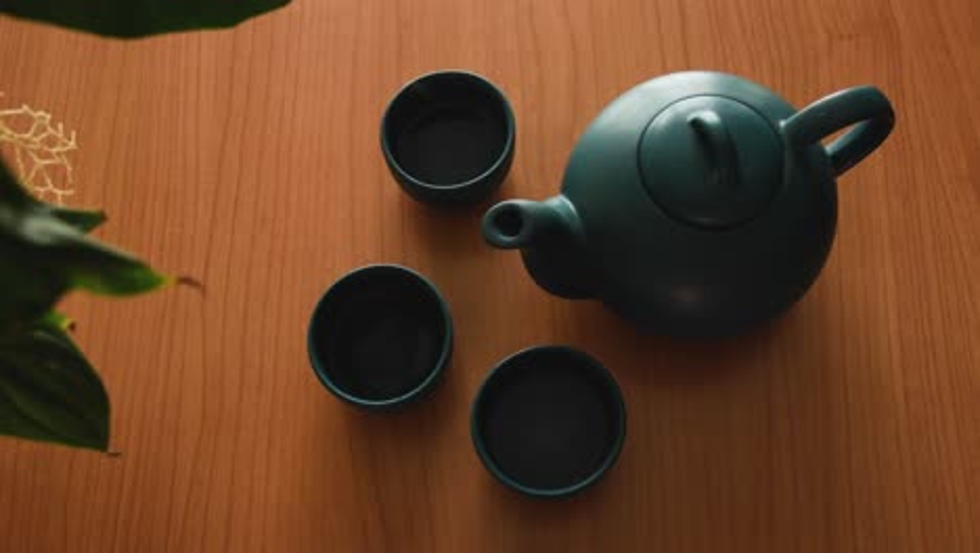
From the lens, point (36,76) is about 638 millimeters away.
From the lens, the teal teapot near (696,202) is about 502 millimeters away.
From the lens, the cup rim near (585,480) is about 543 millimeters away.
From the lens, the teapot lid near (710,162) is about 496 millimeters away.
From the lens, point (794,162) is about 509 millimeters away.
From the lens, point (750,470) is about 569 millimeters away.
